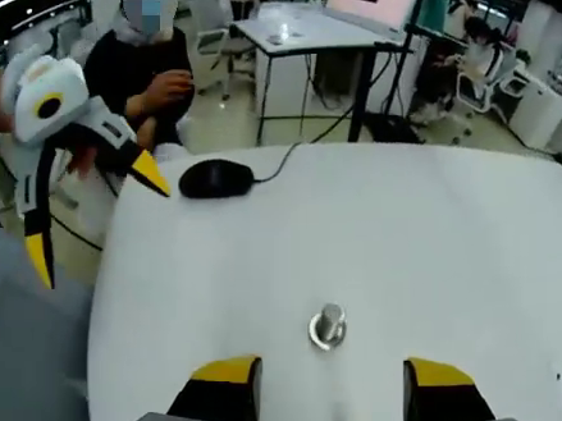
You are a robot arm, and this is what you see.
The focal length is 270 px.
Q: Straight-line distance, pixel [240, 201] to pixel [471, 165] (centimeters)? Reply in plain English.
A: Straight line: 45 cm.
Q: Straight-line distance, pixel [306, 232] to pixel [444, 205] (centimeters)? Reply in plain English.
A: Straight line: 23 cm.
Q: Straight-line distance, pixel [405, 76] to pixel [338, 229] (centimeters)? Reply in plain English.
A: Straight line: 192 cm.
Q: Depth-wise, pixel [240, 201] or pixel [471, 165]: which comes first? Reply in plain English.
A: That's pixel [240, 201].
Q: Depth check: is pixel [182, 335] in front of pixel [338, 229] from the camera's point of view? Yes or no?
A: yes
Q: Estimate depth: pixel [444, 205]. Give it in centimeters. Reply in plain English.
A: About 37 cm.
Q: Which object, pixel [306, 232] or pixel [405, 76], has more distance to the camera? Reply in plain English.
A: Pixel [405, 76].
